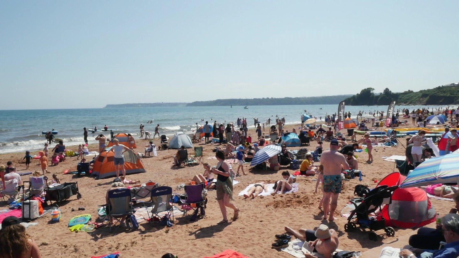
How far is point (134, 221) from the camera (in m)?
5.930
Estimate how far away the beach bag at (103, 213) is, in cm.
651.6
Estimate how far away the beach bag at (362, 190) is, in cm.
572.7
